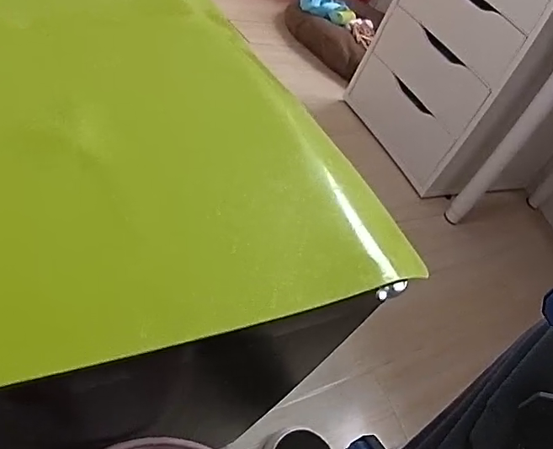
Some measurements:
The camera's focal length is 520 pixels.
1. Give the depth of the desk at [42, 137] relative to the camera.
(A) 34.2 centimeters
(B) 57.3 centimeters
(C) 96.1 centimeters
A
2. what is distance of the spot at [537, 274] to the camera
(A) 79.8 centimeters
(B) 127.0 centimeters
B
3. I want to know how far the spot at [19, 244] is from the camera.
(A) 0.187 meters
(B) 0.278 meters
B
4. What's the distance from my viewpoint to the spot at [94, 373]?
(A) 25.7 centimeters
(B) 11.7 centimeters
A
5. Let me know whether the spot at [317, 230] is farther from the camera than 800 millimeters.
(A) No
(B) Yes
A
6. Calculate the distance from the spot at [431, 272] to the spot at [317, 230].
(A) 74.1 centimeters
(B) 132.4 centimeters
A
